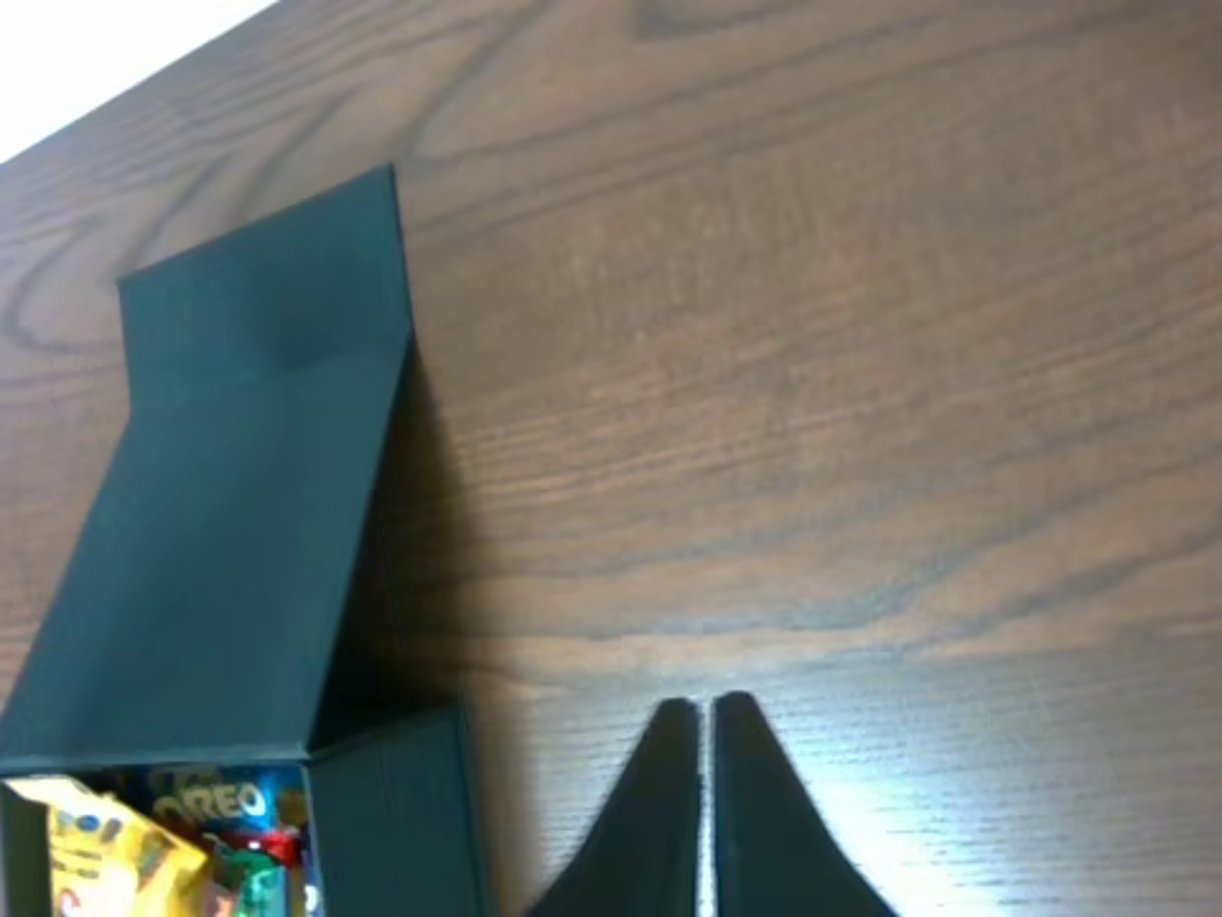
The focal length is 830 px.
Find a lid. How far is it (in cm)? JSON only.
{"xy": [174, 673], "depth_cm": 33.3}
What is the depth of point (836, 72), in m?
0.294
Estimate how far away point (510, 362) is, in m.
0.350
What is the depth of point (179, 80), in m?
0.440
